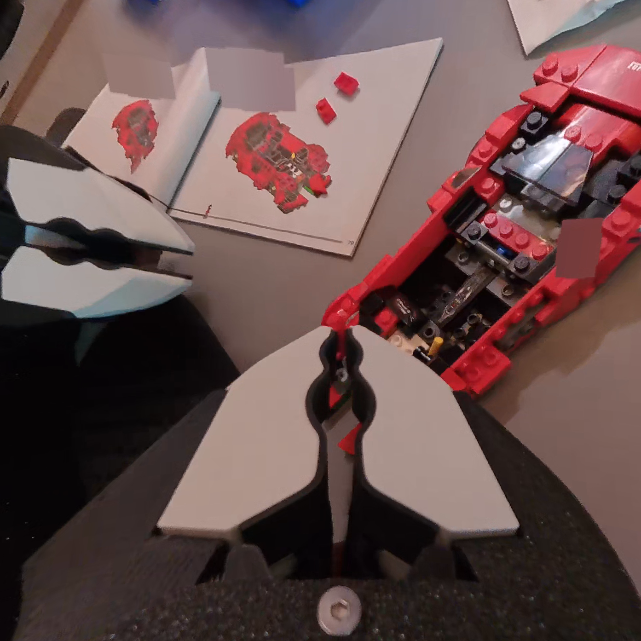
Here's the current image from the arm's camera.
Query: I need to know which is nearer the camera, the open instruction booklet at (x=392, y=105) or point (x=640, y=354).
Result: Point (x=640, y=354)
Query: I need to know which is nearer the camera, point (x=407, y=303) or point (x=80, y=176).
Result: Point (x=407, y=303)
Query: I need to know which is nearer the camera, point (x=141, y=458) or point (x=386, y=312).
Result: Point (x=141, y=458)
Query: I need to know which is nearer the camera, point (x=484, y=108) or point (x=467, y=305).
Result: Point (x=467, y=305)
Query: how far point (x=386, y=312) from the open instruction booklet at (x=392, y=105)
Result: 132 millimetres
